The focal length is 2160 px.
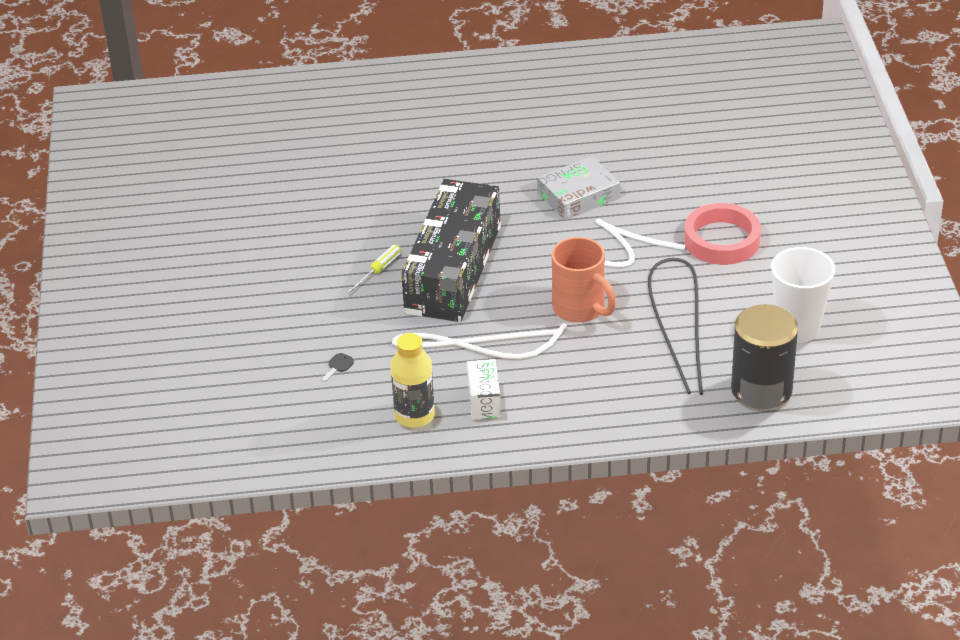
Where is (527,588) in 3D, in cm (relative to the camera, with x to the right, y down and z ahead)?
(7.7, 43.4, 348.9)

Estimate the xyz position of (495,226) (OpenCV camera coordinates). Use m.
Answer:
(0.020, -0.123, 2.833)

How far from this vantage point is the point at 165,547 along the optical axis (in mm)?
3581

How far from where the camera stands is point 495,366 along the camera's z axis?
8.525ft

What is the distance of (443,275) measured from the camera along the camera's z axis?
2.685 metres

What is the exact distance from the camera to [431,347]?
2.687 meters

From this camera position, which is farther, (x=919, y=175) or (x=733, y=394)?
(x=919, y=175)

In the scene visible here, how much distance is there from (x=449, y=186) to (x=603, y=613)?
92.7 centimetres

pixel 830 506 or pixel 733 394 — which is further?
pixel 830 506

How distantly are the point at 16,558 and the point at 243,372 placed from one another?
107.6 cm

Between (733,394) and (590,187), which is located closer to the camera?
(733,394)

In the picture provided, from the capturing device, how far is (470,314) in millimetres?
2734

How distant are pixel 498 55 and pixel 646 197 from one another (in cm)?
39.5

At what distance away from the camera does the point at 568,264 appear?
107.56 inches

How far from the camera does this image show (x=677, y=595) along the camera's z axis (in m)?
3.468

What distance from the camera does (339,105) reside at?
3081 millimetres

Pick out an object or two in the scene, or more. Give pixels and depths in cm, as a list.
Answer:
- mug (580, 280): 267.0 cm

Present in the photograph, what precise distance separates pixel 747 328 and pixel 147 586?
53.99 inches
